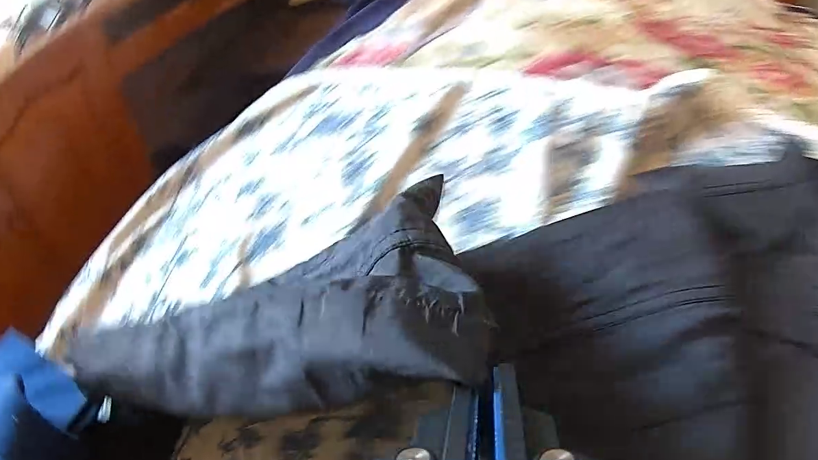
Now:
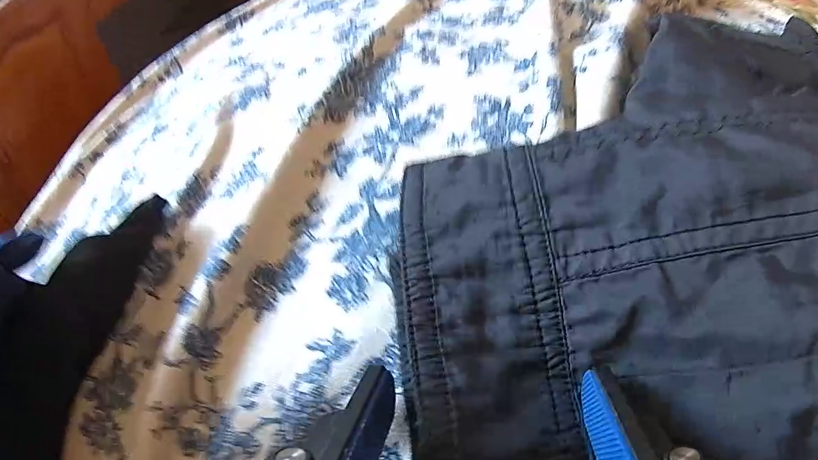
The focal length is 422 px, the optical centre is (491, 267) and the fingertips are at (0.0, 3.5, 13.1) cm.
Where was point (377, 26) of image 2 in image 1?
[382, 170]
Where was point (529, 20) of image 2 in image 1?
[524, 165]
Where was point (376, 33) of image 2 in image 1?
[381, 181]
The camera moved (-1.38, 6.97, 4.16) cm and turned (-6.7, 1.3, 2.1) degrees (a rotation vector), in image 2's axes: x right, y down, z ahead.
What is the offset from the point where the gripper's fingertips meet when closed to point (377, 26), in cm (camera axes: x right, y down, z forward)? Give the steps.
Same point in image 1: (382, 170)
Lens distortion: too large to triangulate
Depth by eye ≈ 26.7 cm
Right of the camera ≈ -8.4 cm
Down from the camera ≈ -17.8 cm
From the fingertips = (right, down, depth) - fingertips = (-8.4, -17.8, 26.7) - (0.0, 3.5, 13.1) = (-8.4, -21.3, 13.6) cm
Would closing now pinch that exact spot? no
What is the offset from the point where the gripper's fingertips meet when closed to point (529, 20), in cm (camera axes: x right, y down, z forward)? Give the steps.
Same point in image 1: (524, 165)
Lens distortion: too large to triangulate
Depth by eye ≈ 27.1 cm
Right of the camera ≈ 2.8 cm
Down from the camera ≈ -18.1 cm
From the fingertips = (right, down, depth) - fingertips = (2.8, -18.1, 27.1) - (0.0, 3.5, 13.1) = (2.8, -21.6, 14.0) cm
Would closing now pinch that exact spot? no
